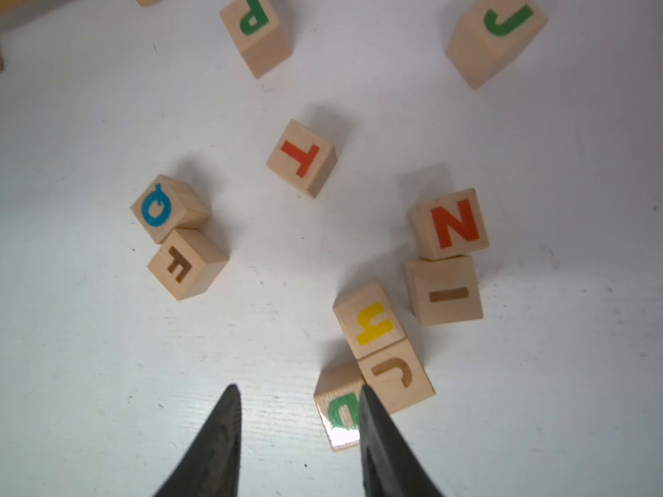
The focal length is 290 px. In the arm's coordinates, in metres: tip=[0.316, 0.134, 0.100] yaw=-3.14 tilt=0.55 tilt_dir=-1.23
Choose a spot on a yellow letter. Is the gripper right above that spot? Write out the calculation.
Yellow letter: at (371, 323)
Spot straight below the gripper: (330, 330)
Error right in the picture ≈ 0.025 m
Error up in the picture ≈ 0.013 m
Picture right, in the arm's axes = (cos(yaw), sin(yaw)) = (cos(-3.14), sin(-3.14)) = (-1.000, -0.002)
Picture up, in the arm's axes = (-sin(yaw), cos(yaw)) = (0.002, -1.000)
Move = error right × picture right + error up × picture up = 0.025 × (-1.000, -0.002) + 0.013 × (0.002, -1.000) = (-0.025, -0.013) m
Target = tip + move = (0.316, 0.134) + (-0.025, -0.013) = (0.291, 0.121) m
Distance to move = √((-0.025)² + (-0.013)²) = 0.028 m
Lined up (within 0.02 m)? 0.028 ≥ 0.02, so no
